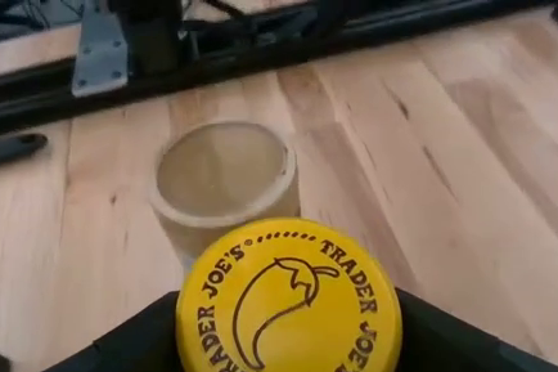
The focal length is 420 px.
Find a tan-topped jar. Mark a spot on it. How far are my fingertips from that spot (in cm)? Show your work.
Where the fingertips would meet: pixel (287, 309), depth ≈ 11.0 cm
Tan-topped jar: pixel (225, 180), depth ≈ 15.9 cm
Ahead = object depth - fingertip depth = 15.9 - 11.0 = 4.9 cm
Right of the fingertips ≈ -1.9 cm
Down from the fingertips ≈ -4.0 cm
Distance = sqrt(ahead^2 + right^2 + down^2) = sqrt(4.9^2 + (-1.9)^2 + (-4.0)^2) = 6.6 cm
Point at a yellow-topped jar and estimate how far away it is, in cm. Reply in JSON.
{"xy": [286, 331], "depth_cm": 8.4}
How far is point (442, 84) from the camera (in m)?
0.34
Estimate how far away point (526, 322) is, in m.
0.22
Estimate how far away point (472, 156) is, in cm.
29.3
